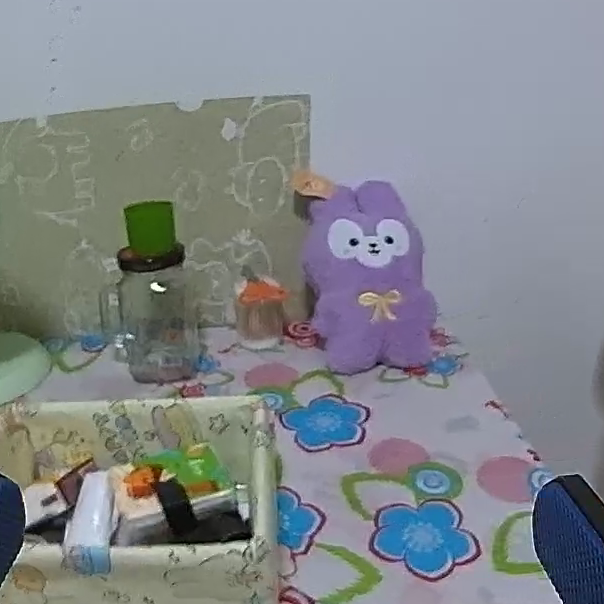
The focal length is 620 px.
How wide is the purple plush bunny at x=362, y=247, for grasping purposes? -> Around 12.0 centimetres
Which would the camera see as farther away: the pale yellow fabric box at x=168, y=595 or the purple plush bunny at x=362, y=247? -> The purple plush bunny
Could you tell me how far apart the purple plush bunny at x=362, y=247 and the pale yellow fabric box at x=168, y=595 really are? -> Around 44.3 centimetres
